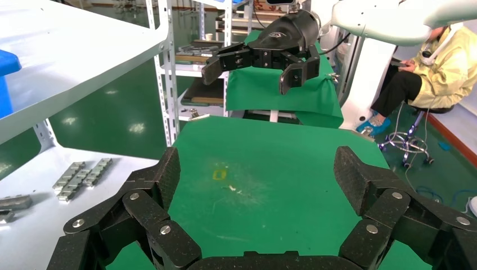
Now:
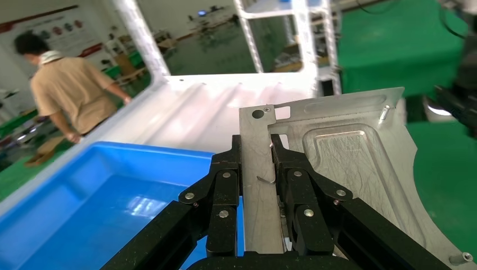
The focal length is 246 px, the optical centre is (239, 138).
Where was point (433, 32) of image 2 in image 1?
hidden
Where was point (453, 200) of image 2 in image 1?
[260, 182]
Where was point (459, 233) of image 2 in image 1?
[252, 208]
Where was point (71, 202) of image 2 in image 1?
out of view
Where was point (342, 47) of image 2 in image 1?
hidden
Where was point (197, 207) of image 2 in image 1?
on the gripper
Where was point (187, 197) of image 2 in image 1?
on the gripper
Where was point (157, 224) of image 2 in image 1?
on the gripper
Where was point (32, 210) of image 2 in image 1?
out of view
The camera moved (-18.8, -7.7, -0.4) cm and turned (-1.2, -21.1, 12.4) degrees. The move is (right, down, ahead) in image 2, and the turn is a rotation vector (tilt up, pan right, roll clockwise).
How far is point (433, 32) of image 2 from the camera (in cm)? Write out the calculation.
Match in image 1: hidden, so can't triangulate
Estimated depth ~ 123.9 cm
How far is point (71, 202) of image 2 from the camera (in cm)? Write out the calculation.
Match in image 1: out of view, so can't triangulate
Estimated depth ~ 41.2 cm
